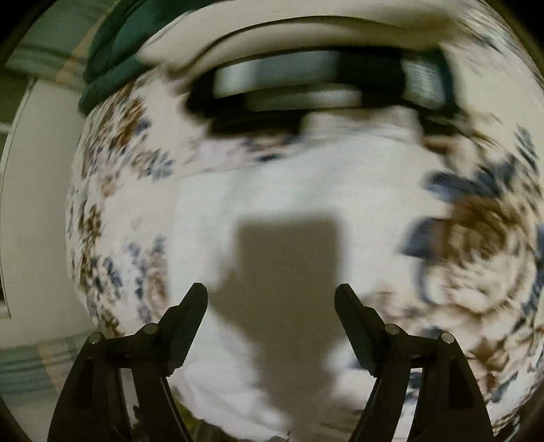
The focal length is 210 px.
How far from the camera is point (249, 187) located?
0.24 m

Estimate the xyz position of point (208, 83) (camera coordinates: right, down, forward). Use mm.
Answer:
(-61, -146, 162)

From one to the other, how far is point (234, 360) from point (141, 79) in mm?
695

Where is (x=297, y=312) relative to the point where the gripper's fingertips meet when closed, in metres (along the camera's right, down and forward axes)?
(0.027, 0.052, 0.086)

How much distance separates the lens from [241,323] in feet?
0.80

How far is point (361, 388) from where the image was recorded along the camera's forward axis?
17.9 centimetres

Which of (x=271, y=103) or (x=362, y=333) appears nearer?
(x=362, y=333)

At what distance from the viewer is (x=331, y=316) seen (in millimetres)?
201

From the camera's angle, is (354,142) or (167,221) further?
(167,221)

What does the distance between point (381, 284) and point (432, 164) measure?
0.443 feet

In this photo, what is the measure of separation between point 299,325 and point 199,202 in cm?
20.4

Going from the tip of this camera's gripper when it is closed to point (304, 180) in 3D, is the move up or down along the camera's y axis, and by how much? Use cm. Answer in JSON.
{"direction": "up", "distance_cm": 9.1}

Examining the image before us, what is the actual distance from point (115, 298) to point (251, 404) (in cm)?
39.7

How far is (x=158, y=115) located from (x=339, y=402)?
565 mm

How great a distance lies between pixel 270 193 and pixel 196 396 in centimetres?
38.5

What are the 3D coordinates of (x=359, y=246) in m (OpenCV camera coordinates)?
(0.085, 0.014, 0.192)

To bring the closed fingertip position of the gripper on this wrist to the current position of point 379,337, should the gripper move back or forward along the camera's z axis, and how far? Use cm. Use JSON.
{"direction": "back", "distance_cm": 6.3}

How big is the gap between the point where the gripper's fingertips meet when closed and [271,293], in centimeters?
10.4

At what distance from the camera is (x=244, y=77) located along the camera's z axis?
0.486 ft

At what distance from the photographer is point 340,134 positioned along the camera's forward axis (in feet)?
0.61

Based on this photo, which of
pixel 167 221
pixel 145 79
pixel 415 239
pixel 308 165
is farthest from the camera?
pixel 145 79

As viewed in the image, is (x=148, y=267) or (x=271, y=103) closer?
(x=271, y=103)

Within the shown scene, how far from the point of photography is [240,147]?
0.835ft

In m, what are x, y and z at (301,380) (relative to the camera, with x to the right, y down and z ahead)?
(0.037, 0.183, 0.210)

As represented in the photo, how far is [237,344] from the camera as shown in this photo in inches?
9.60

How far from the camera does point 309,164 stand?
0.21 meters

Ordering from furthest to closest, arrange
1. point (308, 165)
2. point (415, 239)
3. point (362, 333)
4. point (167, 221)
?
1. point (167, 221)
2. point (308, 165)
3. point (415, 239)
4. point (362, 333)
